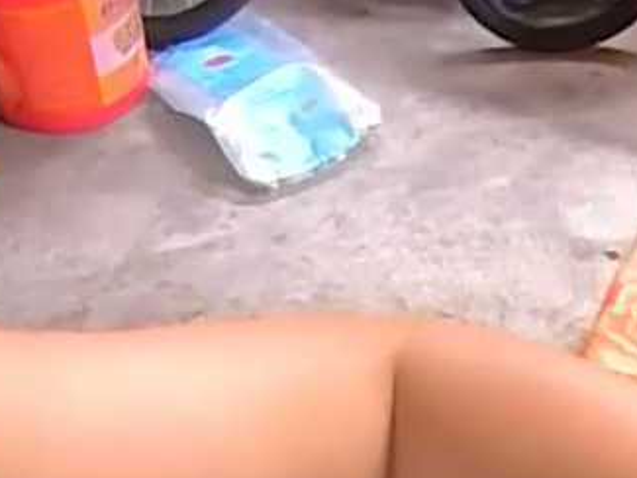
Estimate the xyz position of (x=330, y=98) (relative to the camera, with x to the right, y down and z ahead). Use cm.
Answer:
(1.8, -20.6, 160.5)

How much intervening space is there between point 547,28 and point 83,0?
763 mm

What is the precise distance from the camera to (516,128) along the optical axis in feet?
5.574

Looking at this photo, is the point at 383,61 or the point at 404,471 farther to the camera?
the point at 383,61

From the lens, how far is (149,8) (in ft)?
6.491

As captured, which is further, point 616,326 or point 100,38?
point 100,38

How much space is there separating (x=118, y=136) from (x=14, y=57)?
190mm

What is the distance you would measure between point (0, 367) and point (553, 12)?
167.7cm

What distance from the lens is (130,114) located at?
5.556ft

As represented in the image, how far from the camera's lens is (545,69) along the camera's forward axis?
1765 millimetres

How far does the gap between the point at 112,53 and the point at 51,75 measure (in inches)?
3.64

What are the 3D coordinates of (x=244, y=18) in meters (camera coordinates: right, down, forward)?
(-0.122, -0.363, 1.799)

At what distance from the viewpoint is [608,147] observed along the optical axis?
165.9 centimetres

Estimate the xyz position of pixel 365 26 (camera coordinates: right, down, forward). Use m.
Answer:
(0.080, -0.360, 1.842)

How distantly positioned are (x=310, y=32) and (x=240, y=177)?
365 millimetres

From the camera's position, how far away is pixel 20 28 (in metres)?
1.538

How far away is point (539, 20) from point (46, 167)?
2.775ft

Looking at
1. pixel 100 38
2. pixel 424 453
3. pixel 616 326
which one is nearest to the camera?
pixel 424 453

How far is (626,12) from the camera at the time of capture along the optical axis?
1790 millimetres

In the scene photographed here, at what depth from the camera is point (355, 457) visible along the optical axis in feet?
1.080

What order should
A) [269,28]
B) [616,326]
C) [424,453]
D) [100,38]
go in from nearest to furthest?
1. [424,453]
2. [616,326]
3. [100,38]
4. [269,28]

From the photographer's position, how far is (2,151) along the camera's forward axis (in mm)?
1695
